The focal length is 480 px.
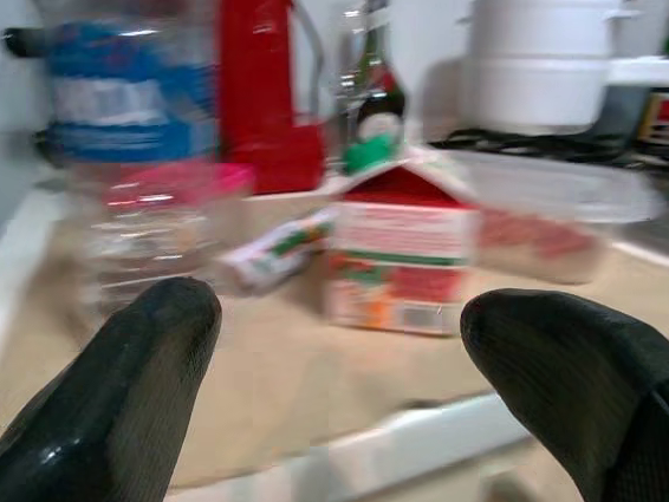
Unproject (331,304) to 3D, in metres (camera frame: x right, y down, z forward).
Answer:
(-0.002, 0.028, 0.255)

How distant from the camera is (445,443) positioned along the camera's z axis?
212 mm

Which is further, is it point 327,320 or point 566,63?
point 566,63

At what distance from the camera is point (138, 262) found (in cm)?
19.9

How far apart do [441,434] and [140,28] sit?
19.7 cm

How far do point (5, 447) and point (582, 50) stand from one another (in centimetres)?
66.8

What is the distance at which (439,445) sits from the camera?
0.21 meters

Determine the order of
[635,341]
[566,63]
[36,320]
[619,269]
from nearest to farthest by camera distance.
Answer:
[635,341] → [36,320] → [619,269] → [566,63]

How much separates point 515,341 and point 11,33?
541 millimetres

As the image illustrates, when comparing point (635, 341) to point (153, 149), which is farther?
point (153, 149)

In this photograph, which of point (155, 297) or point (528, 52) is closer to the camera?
point (155, 297)

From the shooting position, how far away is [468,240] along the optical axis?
0.23m

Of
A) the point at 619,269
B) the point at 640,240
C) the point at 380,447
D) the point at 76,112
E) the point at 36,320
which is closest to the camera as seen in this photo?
the point at 76,112

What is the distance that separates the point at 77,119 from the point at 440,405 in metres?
0.18

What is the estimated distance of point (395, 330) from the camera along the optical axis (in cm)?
25.2

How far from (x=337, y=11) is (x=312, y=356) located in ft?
1.54

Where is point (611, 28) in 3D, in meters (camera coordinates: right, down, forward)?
(0.333, -0.267, 0.580)

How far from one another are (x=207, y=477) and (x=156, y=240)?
94 millimetres

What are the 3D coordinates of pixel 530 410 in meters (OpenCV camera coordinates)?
(0.034, 0.028, 0.084)

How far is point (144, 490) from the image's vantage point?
0.218ft

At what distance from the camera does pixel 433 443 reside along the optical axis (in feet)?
0.69

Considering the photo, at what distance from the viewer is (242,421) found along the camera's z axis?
0.637 ft

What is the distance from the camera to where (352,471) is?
19.4 cm
